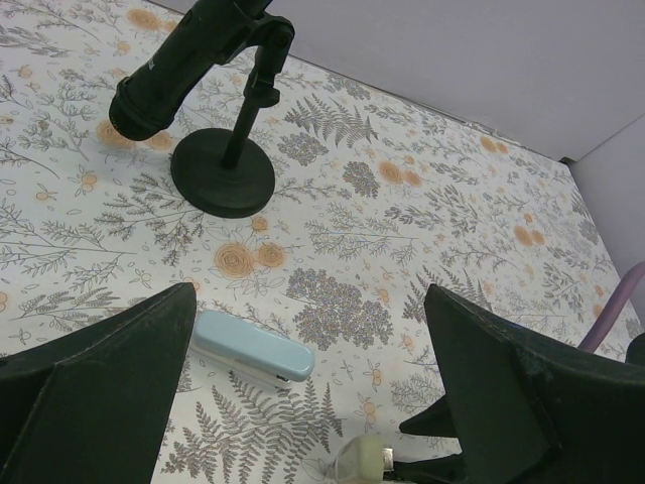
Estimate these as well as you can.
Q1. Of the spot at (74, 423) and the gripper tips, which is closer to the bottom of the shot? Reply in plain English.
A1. The spot at (74, 423) is nearer the bottom of the shot than the gripper tips.

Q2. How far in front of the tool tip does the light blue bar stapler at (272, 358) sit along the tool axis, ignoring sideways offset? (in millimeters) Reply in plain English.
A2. For the fingertips to be even with the light blue bar stapler at (272, 358), the arm must advance 52 mm.

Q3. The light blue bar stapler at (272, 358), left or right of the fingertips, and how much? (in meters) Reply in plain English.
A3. The left/right displacement of the light blue bar stapler at (272, 358) relative to the tool tip is 0.033 m left.

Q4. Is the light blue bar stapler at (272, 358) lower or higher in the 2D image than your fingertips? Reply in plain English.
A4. In the 2D image, the light blue bar stapler at (272, 358) appears lower than the fingertips.

